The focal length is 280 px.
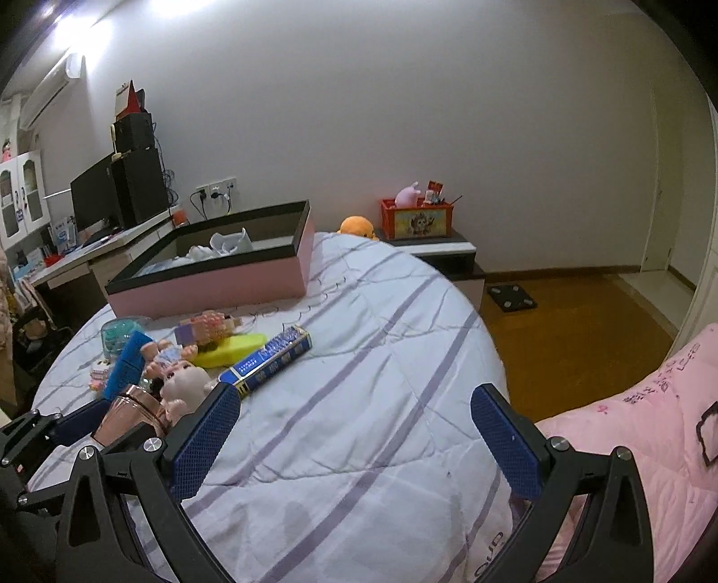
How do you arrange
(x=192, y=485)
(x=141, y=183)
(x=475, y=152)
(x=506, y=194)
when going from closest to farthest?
(x=192, y=485)
(x=141, y=183)
(x=475, y=152)
(x=506, y=194)

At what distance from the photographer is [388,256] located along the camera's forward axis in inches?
13.73

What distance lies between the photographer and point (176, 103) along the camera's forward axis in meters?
0.94

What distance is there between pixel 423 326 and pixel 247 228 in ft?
1.22

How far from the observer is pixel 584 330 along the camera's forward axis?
1157 millimetres

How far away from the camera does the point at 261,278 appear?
0.896 feet

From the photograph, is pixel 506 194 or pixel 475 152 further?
pixel 506 194

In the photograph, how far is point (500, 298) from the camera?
1449mm

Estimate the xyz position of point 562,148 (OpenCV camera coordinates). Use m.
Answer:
(1.332, -1.013, 1.156)

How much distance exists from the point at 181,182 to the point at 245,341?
1.48 meters

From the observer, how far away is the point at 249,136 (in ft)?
3.66

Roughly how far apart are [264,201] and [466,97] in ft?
3.97

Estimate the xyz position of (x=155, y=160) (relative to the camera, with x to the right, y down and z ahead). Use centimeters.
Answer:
(-101.8, -75.7, 100.6)

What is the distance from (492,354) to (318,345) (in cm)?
13.7

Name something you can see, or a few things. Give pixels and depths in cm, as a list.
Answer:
- blue packet (269, 361): 19.1 cm

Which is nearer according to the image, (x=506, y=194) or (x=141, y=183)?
(x=141, y=183)

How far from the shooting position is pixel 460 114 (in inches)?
43.41

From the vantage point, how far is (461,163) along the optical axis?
1250 mm
